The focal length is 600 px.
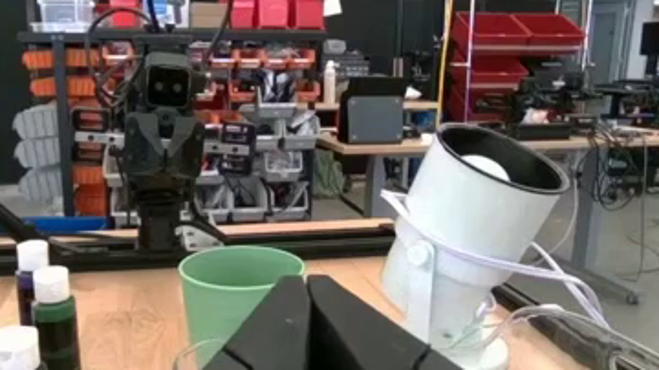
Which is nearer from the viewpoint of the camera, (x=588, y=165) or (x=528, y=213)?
(x=528, y=213)

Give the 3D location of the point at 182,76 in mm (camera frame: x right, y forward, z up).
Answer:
(-146, 576, 107)

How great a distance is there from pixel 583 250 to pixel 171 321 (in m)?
2.402

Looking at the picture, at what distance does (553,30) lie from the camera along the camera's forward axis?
139.95 inches

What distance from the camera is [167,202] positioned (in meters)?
0.704

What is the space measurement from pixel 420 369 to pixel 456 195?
0.401m

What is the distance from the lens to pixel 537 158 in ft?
1.669

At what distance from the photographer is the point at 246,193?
2.058 m

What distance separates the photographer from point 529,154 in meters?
0.514

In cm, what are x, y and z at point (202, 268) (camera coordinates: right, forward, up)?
(-8.9, 40.8, -5.8)

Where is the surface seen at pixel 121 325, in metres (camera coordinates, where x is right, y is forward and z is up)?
(-0.203, 0.560, -0.137)

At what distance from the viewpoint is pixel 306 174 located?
2.062 metres

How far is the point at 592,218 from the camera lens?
256.9 centimetres

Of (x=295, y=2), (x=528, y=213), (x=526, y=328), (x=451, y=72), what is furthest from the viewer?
(x=451, y=72)

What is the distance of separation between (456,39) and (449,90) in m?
0.292

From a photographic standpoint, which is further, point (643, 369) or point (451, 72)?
point (451, 72)

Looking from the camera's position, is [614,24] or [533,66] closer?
[533,66]

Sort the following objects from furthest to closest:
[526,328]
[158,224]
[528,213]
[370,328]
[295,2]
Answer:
[295,2] → [158,224] → [526,328] → [528,213] → [370,328]

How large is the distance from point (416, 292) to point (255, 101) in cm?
153.8

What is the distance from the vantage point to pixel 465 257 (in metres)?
0.469

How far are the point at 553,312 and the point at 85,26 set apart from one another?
1.903 meters

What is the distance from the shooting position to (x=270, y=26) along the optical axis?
1923 mm

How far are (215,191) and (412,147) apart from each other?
662mm
